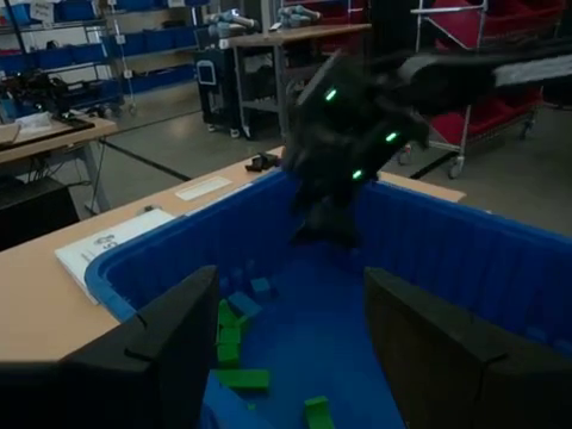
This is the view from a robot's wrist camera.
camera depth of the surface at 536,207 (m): 2.42
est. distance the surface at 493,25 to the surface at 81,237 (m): 2.92
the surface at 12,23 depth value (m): 4.61
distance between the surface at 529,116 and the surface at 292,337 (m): 3.65
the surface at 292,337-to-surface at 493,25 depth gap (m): 2.10
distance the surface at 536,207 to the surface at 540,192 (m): 0.24
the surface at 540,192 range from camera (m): 2.59
